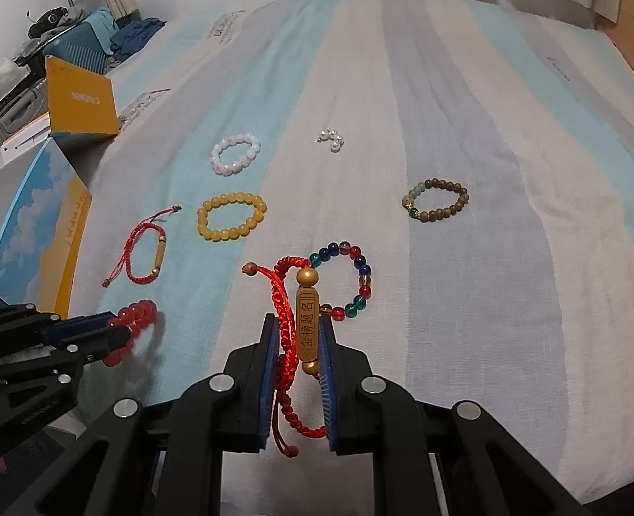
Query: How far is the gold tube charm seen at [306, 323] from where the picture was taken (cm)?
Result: Roughly 11.2 centimetres from the viewpoint.
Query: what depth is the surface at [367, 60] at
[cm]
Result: Maybe 50.7 centimetres.
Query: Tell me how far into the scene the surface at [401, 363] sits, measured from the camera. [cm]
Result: It's about 20.8 centimetres away.
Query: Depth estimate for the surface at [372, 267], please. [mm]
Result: The surface at [372, 267] sits about 252 millimetres away.
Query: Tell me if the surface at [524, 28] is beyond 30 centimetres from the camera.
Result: yes
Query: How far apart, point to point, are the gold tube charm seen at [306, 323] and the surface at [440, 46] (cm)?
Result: Estimated: 72.1 centimetres.
